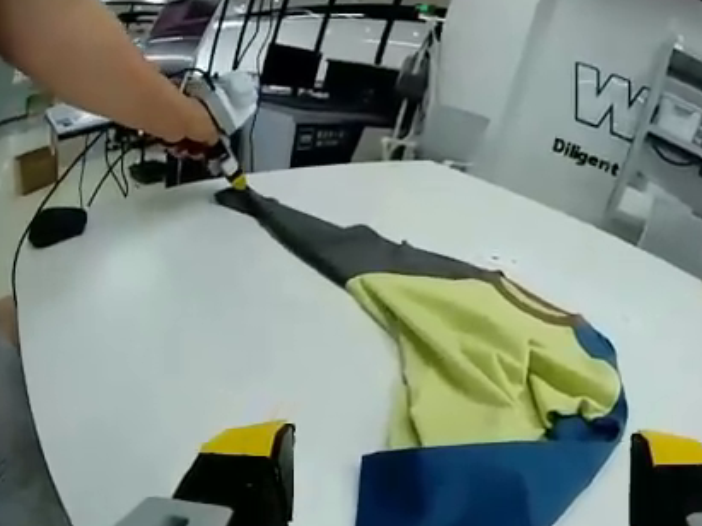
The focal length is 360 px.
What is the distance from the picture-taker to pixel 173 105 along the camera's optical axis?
386 millimetres

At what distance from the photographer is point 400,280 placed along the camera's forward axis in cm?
39.4

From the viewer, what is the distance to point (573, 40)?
1898 mm

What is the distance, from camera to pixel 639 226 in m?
1.46

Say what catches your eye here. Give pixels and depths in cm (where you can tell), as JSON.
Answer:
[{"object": "garment", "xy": [479, 388], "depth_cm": 23.5}, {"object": "white tabletop", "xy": [137, 320]}]

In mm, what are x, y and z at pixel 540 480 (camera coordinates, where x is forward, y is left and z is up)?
(159, -101, -128)

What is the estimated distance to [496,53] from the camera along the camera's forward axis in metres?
2.08

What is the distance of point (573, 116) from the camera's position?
2076 millimetres

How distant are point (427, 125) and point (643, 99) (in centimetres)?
158.6

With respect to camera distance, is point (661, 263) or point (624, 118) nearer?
point (661, 263)

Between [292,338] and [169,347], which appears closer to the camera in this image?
[169,347]

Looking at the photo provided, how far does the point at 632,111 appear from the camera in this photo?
177.2 centimetres

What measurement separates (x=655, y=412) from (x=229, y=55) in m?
6.58

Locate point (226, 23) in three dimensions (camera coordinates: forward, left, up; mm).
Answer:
(5135, 2531, 4128)

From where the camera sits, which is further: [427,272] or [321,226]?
[321,226]

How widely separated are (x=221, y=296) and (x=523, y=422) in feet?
0.93

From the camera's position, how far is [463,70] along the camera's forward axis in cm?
226.1

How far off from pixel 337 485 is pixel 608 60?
2851 millimetres
